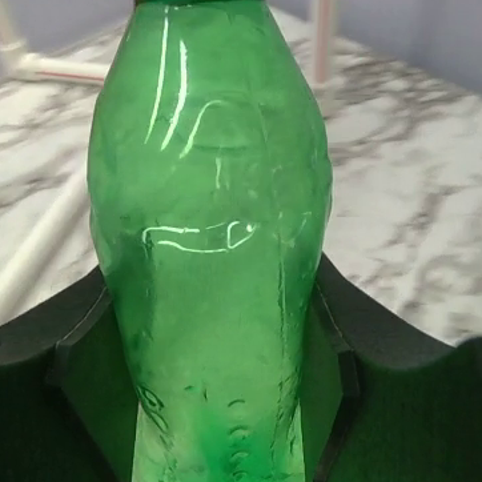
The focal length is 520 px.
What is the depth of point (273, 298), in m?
0.101
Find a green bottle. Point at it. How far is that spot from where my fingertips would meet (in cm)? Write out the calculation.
Where the fingertips would meet: pixel (223, 247), depth ≈ 14.9 cm
Green bottle: pixel (211, 167), depth ≈ 9.3 cm
Forward = object depth − fingertip depth = 9.3 − 14.9 = -5.6 cm
Right of the fingertips ≈ 0.0 cm
Down from the fingertips ≈ -2.1 cm
Distance = √(forward² + right² + down²) = √((-5.6)² + 0.0² + (-2.1)²) = 6.0 cm
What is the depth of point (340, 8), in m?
0.733
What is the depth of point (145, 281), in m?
0.098
